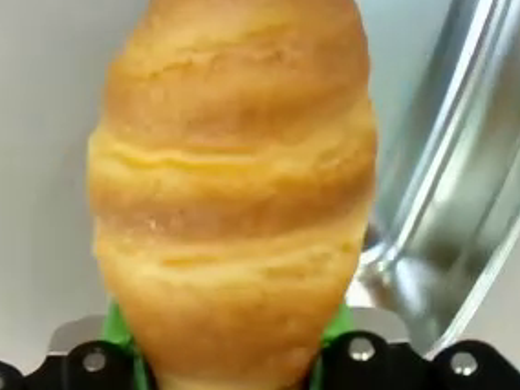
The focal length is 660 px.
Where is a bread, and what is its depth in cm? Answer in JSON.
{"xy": [231, 156], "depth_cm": 10.6}
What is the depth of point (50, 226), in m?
0.258
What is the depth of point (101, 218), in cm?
11.8
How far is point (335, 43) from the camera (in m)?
0.109
